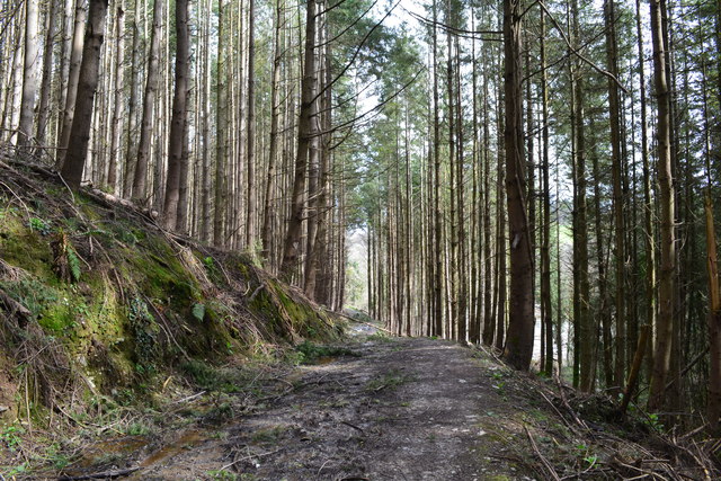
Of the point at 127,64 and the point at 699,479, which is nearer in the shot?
the point at 699,479

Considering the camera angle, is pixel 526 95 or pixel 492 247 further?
pixel 492 247

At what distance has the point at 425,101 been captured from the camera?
1969 cm

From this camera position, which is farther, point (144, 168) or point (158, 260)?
point (144, 168)

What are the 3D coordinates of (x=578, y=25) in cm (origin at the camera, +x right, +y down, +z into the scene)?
(493, -487, 1001)

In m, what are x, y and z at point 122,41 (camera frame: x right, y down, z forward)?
(-5.60, -4.69, 10.41)

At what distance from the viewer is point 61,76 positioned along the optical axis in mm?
10711

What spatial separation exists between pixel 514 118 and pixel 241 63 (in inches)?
493

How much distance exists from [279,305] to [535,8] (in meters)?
9.96

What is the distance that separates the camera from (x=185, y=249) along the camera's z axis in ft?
17.9

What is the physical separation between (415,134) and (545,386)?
2267 cm

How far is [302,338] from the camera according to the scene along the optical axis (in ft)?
22.5

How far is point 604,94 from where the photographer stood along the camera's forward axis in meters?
12.7

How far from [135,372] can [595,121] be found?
14272 mm

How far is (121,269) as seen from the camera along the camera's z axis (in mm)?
3988

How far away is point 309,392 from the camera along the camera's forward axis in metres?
3.90

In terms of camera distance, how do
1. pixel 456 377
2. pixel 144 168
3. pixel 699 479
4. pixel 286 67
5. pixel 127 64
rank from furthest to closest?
pixel 286 67, pixel 127 64, pixel 144 168, pixel 456 377, pixel 699 479

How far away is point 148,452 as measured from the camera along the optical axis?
2592 mm

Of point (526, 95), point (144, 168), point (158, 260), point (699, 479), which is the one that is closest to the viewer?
point (699, 479)

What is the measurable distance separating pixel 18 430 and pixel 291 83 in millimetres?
18593

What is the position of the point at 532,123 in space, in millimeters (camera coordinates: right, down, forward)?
(4477, -3053, 11531)

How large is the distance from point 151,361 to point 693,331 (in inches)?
581

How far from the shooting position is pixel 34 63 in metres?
6.93
